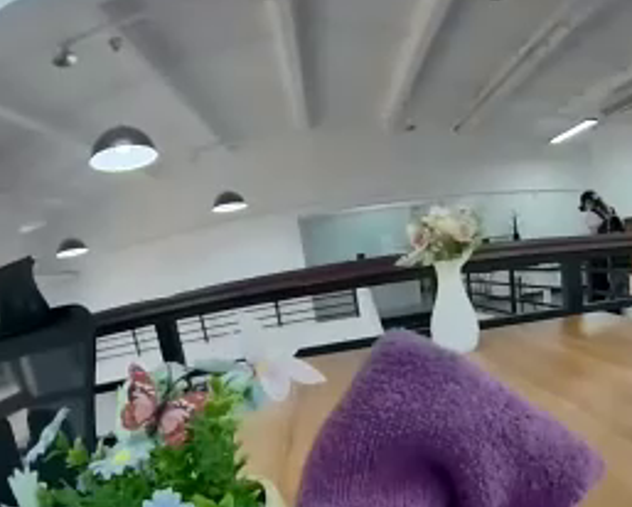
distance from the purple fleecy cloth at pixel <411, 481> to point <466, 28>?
approximately 482.3 cm
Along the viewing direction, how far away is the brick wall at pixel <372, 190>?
brick wall not found
